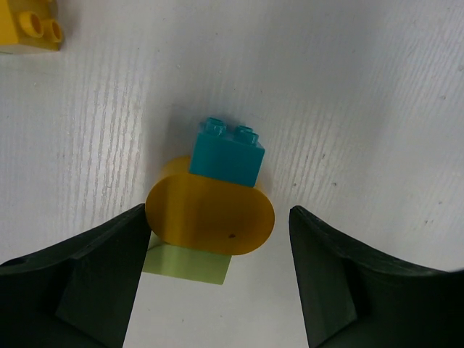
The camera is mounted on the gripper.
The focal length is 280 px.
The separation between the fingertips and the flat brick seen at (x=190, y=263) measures 0.03 meters.
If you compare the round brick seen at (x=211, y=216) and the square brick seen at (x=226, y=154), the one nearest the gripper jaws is the round brick.
